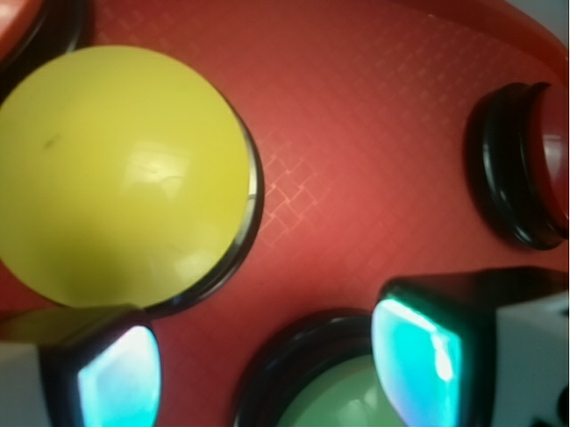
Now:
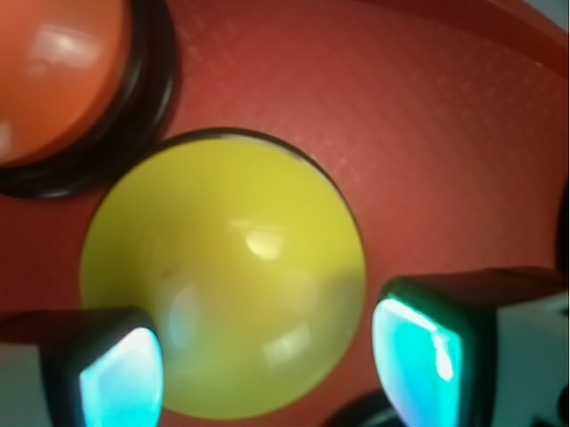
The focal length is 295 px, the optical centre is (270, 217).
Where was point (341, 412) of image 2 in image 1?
[269, 341]
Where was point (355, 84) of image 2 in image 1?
[253, 29]
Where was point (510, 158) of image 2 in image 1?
[411, 94]
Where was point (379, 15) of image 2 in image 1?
out of view
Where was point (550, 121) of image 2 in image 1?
[449, 63]
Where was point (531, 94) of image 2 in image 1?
[426, 40]
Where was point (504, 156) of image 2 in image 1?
[404, 92]
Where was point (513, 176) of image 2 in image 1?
[415, 110]
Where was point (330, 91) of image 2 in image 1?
[230, 35]
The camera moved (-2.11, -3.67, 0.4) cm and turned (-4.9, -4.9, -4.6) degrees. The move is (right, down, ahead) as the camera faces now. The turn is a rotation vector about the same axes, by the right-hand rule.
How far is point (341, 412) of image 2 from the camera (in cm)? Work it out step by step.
Match in image 1: (269, 341)
Lens distortion: too large to triangulate
Estimated depth ≈ 10.6 cm
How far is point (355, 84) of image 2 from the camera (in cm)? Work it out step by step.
Match in image 1: (253, 29)
Lens distortion: too large to triangulate
Estimated depth ≈ 10.3 cm
